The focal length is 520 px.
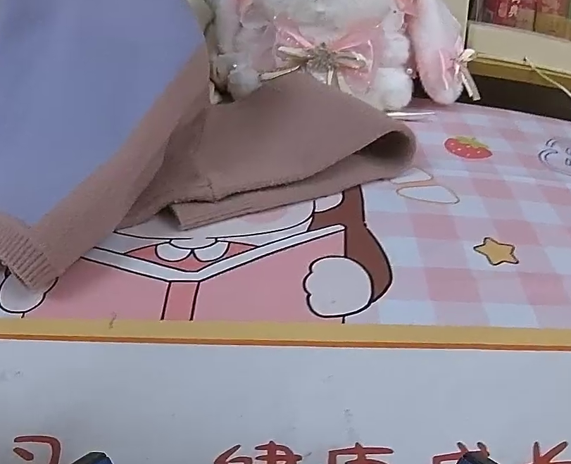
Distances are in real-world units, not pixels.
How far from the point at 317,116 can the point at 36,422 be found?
26.7 centimetres

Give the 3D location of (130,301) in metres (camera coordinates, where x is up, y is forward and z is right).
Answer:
(-0.032, 0.243, -0.074)

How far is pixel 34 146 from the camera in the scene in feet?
0.938

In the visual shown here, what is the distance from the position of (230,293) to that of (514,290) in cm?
14.2

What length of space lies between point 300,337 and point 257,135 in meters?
0.181

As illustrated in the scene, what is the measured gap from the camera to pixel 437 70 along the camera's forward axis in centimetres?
41.6

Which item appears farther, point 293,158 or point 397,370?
point 293,158

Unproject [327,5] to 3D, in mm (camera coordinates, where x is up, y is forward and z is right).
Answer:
(181, 388, 32)

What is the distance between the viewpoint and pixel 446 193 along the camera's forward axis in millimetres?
329

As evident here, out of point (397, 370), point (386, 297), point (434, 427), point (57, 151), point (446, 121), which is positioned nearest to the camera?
point (434, 427)

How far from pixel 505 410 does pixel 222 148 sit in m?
0.243

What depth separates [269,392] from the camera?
197 millimetres

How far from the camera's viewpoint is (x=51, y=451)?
0.171 m

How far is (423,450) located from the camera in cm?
17.3

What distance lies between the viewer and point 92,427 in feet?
0.595

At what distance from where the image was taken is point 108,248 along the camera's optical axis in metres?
0.278

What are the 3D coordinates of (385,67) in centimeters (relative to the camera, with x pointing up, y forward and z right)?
(13.9, 42.0, 8.2)

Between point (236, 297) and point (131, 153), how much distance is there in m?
0.096

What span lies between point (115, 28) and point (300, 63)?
16.2 cm

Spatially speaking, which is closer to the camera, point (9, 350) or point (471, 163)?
point (9, 350)

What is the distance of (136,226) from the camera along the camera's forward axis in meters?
0.295

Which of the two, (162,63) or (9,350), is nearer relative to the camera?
(9,350)

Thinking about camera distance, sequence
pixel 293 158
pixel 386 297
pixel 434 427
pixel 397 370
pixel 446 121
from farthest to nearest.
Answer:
1. pixel 446 121
2. pixel 293 158
3. pixel 386 297
4. pixel 397 370
5. pixel 434 427
